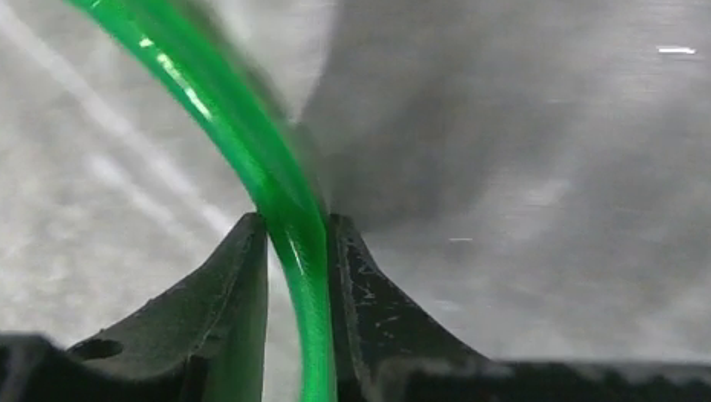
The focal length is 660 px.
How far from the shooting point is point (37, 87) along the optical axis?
0.149 metres

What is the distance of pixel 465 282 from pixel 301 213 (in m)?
0.041

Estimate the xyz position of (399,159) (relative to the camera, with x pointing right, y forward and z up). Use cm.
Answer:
(0.9, 14.1, 0.9)

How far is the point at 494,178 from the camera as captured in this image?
13.9 centimetres

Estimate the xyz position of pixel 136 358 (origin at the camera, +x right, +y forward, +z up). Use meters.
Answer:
(-0.023, 0.070, -0.017)

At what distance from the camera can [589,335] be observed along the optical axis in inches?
6.19

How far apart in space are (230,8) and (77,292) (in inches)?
3.96

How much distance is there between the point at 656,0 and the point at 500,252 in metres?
0.062

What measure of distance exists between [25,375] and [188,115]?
0.116 meters

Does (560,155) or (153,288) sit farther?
(153,288)

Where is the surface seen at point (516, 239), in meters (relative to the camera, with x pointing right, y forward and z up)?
(0.035, 0.146, -0.008)

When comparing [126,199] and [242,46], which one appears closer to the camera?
[242,46]

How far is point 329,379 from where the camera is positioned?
0.174m

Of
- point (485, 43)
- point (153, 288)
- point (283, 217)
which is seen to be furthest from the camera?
point (153, 288)

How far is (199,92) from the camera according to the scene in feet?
0.443

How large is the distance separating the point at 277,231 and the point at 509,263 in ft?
0.172

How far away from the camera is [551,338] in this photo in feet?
0.525

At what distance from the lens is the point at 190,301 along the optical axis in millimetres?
92

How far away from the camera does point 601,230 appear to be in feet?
0.462

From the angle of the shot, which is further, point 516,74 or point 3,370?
point 516,74

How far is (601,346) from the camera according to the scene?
15.8 cm

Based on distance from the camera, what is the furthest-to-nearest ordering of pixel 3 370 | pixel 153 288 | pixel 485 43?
pixel 153 288
pixel 485 43
pixel 3 370

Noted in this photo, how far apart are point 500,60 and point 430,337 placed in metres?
0.063
